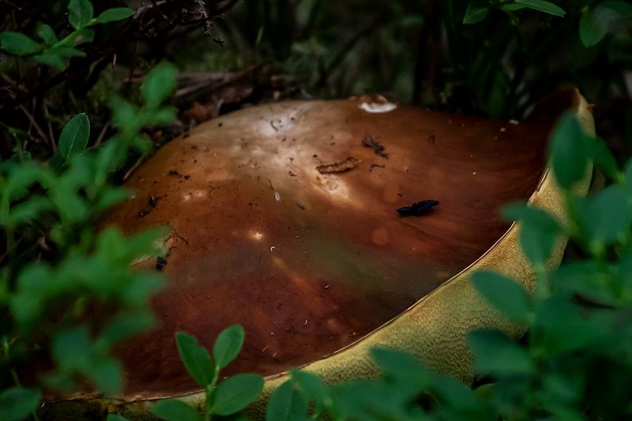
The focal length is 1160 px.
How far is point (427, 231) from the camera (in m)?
0.501
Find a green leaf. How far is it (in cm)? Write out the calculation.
Location: (568, 151)
Edges: (567, 112), (569, 187)
Apparent size = √((569 − 567)² + (187 − 112)²) = 75 px
Real size ≈ 2.2 cm
Depth = focal length × real size / apparent size = 1160 × 2.2 / 75 = 34.0 cm
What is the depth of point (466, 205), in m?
0.514
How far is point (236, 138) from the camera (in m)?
0.537
